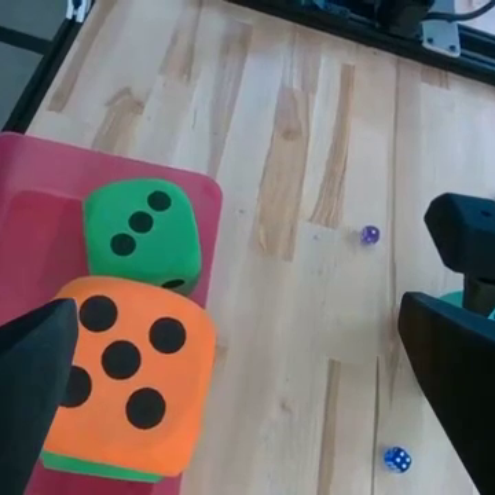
Depth aside, aligning with the orange-red die at 129,374 needs a move of 44 mm to the left and 64 mm down.
The axial distance from the jaws to the orange-red die at 129,374 is 66 mm.
